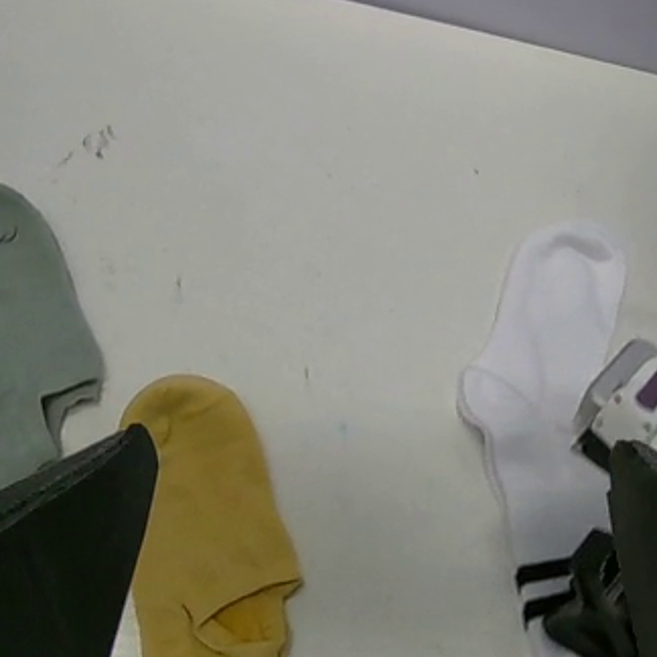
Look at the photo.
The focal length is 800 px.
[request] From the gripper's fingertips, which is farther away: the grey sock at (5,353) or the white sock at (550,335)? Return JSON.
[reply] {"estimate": "white sock"}
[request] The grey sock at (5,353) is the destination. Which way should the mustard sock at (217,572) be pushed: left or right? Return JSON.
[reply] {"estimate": "left"}
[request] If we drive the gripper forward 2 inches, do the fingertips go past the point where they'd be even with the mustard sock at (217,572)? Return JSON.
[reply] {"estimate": false}
